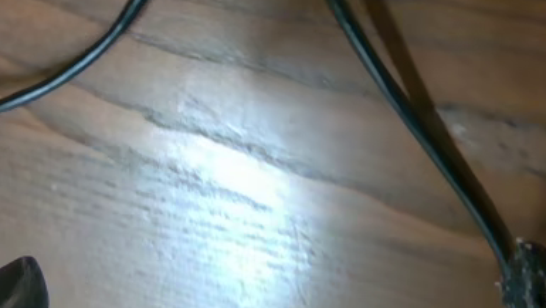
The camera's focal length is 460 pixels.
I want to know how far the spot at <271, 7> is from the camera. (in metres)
0.129 m
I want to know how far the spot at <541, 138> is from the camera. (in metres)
0.128 m
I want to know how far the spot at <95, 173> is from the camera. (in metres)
0.168 m
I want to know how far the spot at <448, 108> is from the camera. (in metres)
0.130 m
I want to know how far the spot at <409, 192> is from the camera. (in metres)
0.143 m
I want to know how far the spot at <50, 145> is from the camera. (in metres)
0.167 m
